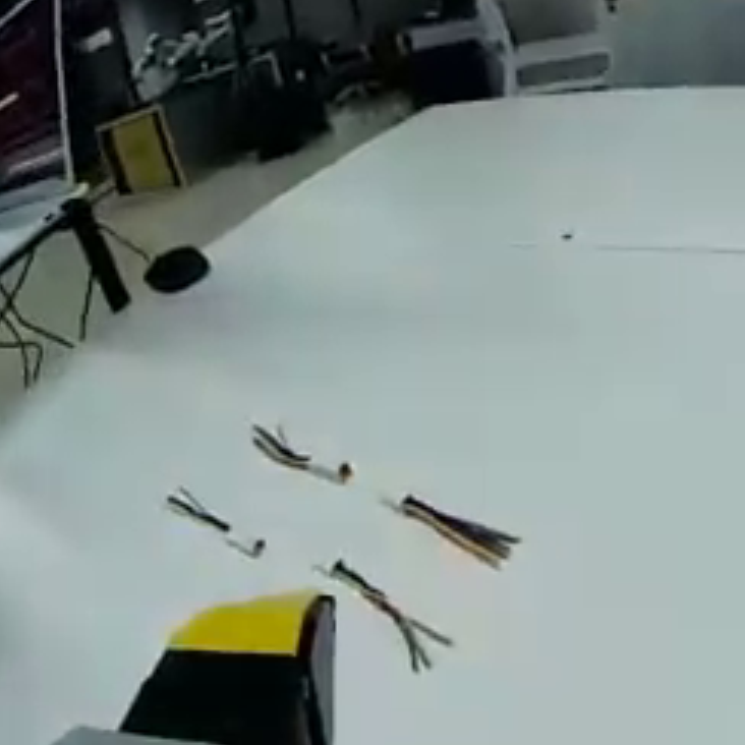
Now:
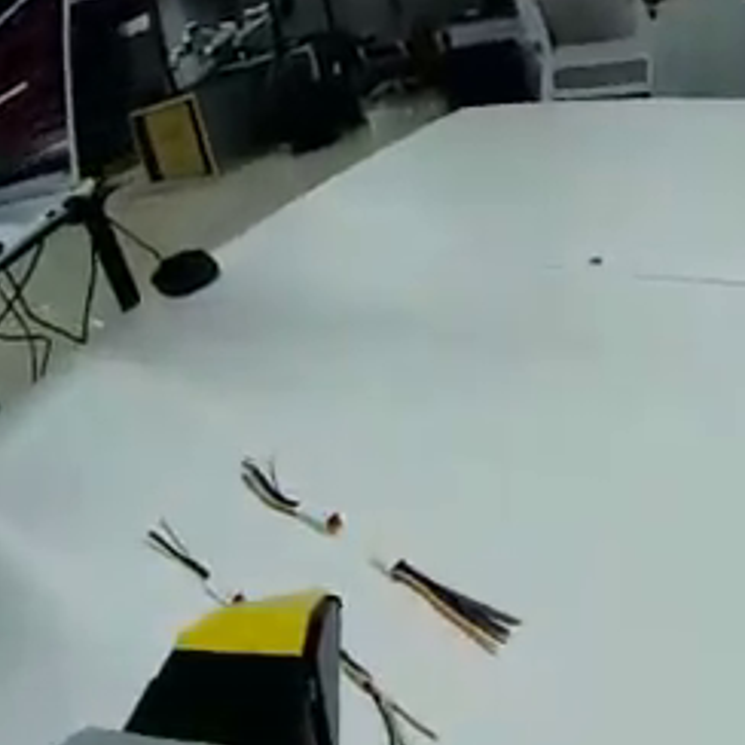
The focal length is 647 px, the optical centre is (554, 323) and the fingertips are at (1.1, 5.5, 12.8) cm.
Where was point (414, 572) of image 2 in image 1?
[422, 505]
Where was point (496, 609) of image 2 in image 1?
[498, 532]
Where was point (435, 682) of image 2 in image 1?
[446, 598]
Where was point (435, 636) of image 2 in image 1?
[443, 561]
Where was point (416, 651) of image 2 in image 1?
[427, 574]
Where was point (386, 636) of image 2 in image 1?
[397, 564]
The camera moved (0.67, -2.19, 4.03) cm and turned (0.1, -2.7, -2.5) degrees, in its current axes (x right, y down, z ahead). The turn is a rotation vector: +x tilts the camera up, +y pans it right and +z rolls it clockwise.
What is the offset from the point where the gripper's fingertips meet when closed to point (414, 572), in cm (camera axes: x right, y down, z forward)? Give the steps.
Match in image 1: (422, 505)
Lens distortion: too large to triangulate
Depth: about 28.4 cm
Right of the camera: about -6.6 cm
Down from the camera: about 11.8 cm
Offset = (right, down, depth) - fingertips = (-6.6, 11.8, 28.4) - (1.1, 5.5, 12.8) = (-7.7, 6.3, 15.6) cm
Would the fingertips close on that exact spot? no
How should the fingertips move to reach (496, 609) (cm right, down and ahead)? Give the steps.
Match in image 1: (498, 532)
Lens distortion: too large to triangulate
Depth: about 26.3 cm
Right of the camera: about -2.6 cm
Down from the camera: about 12.5 cm
Offset = (right, down, depth) - fingertips = (-2.6, 12.5, 26.3) - (1.1, 5.5, 12.8) = (-3.7, 7.0, 13.5) cm
Would the fingertips close on that exact spot? no
